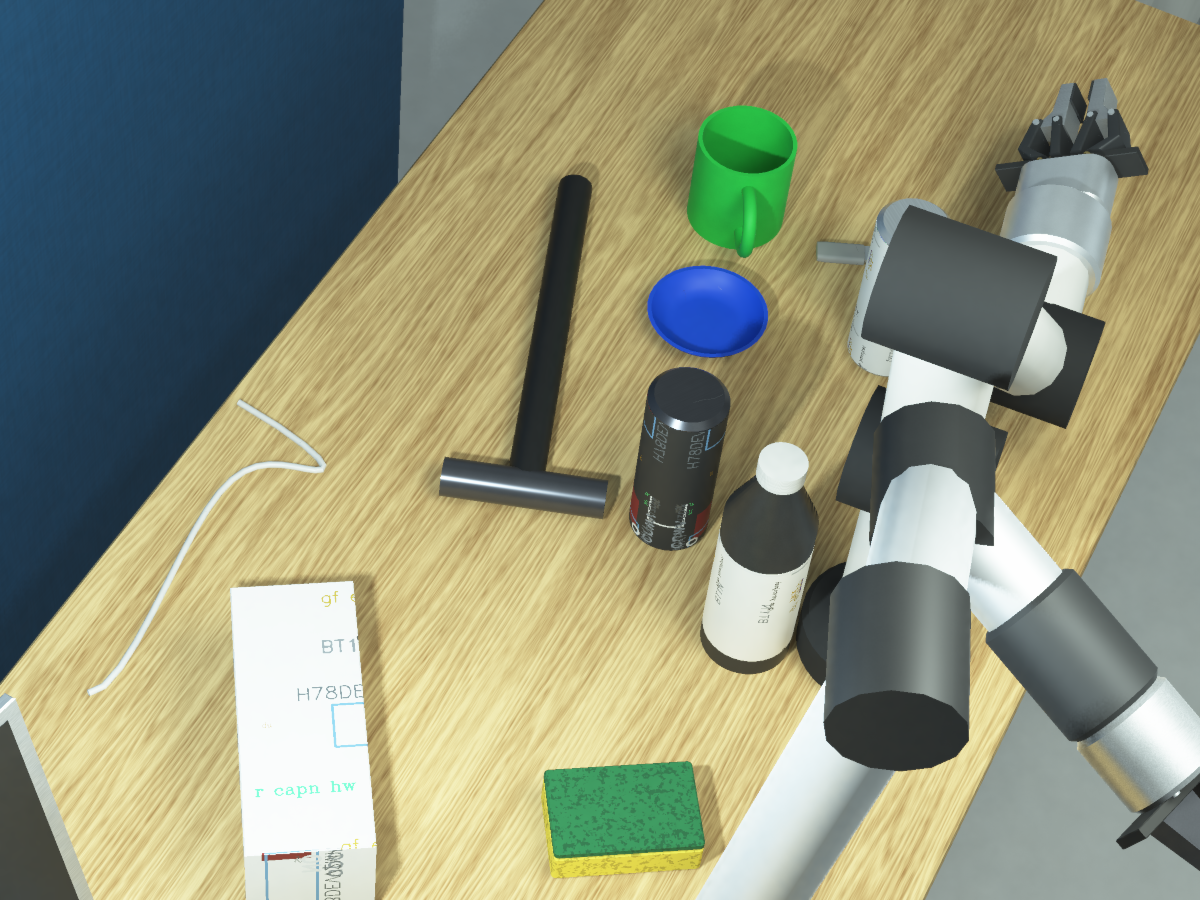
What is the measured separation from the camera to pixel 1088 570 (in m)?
2.909

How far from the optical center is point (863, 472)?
1.562 metres

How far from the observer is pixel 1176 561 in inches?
115.23

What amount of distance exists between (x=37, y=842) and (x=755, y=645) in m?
0.477

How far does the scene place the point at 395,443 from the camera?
1.812 meters

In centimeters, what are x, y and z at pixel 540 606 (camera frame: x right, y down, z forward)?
(-3.9, 10.2, 173.8)

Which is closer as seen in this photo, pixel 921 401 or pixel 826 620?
pixel 921 401

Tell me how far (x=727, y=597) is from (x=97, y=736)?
1.309ft

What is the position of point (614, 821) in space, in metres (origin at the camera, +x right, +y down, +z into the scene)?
(0.009, 0.223, 1.607)

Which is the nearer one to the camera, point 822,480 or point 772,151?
point 822,480

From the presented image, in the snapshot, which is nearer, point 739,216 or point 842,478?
point 842,478

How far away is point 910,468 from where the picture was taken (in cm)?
129.8

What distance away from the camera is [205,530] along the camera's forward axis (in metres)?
1.753

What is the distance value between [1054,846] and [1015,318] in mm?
1435

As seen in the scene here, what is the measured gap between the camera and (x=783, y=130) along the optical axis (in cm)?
193.0

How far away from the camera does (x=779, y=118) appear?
75.97 inches

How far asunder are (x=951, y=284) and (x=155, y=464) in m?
1.266

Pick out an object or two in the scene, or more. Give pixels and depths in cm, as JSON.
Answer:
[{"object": "plug", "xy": [842, 253], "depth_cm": 194.6}, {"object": "sponge", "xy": [622, 819], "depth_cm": 160.8}]
